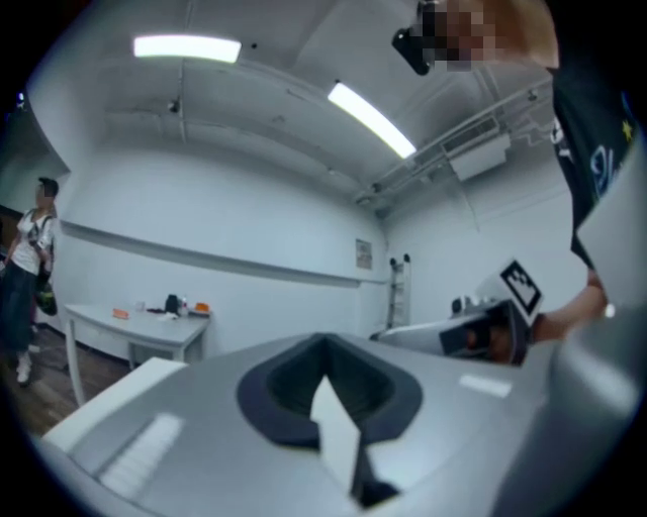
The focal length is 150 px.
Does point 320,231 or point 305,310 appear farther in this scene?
point 320,231

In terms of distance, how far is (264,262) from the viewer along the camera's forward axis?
1805mm

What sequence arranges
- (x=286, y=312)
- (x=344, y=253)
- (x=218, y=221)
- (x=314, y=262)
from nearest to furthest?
1. (x=218, y=221)
2. (x=286, y=312)
3. (x=314, y=262)
4. (x=344, y=253)

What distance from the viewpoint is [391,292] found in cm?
273.4

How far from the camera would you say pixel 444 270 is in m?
2.082

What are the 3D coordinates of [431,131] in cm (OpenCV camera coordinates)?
(157.1, -185.9, 158.2)

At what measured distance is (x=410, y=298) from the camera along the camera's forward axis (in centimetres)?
247.5

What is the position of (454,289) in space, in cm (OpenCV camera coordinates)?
(197.8, 48.5, 188.6)

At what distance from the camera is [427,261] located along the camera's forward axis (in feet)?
7.755

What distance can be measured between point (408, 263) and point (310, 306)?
189.7 centimetres

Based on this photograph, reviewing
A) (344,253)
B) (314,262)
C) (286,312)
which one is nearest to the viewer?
(286,312)

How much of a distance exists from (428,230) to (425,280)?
0.892 m

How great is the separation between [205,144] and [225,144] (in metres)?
0.322

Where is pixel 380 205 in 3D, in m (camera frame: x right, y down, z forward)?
(1.202, -1.119, 3.062)

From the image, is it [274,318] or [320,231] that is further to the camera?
[320,231]

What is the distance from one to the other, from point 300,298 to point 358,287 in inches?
43.37

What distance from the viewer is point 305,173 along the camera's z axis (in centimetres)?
236.1

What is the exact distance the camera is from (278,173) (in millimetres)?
2152

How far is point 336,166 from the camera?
221.5 cm

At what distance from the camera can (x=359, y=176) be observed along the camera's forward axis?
8.181 feet

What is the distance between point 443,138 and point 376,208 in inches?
74.30

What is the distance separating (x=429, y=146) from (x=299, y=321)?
2.939 m

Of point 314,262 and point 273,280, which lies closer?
point 273,280
